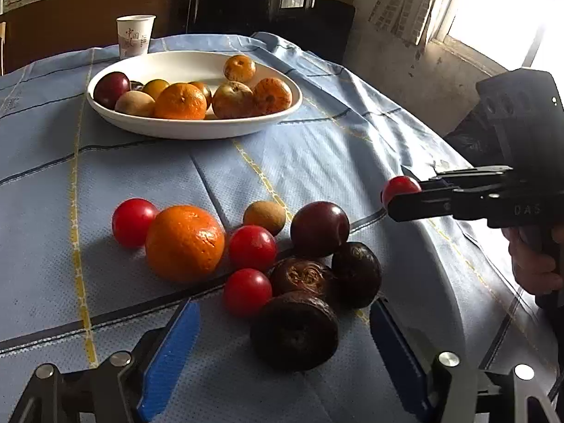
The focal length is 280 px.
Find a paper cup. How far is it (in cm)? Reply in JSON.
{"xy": [135, 35], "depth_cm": 35.3}
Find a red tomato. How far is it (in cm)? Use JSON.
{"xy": [398, 188], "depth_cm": 18.1}
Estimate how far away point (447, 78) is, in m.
1.157
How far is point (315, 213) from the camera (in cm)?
18.1
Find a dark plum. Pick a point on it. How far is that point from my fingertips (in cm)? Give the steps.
Where the fingertips would meet: at (283, 305), depth: about 13.1 cm
Dark plum: at (319, 229), depth: about 17.6 cm
Ahead = object depth - fingertip depth = 17.6 - 13.1 = 4.5 cm
Right of the fingertips: about 2.2 cm
Down from the fingertips: about -3.6 cm
Straight-line distance = sqrt(ahead^2 + right^2 + down^2) = sqrt(4.5^2 + 2.2^2 + (-3.6)^2) = 6.2 cm
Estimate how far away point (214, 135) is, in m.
0.233
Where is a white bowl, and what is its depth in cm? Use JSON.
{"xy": [196, 135], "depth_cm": 22.7}
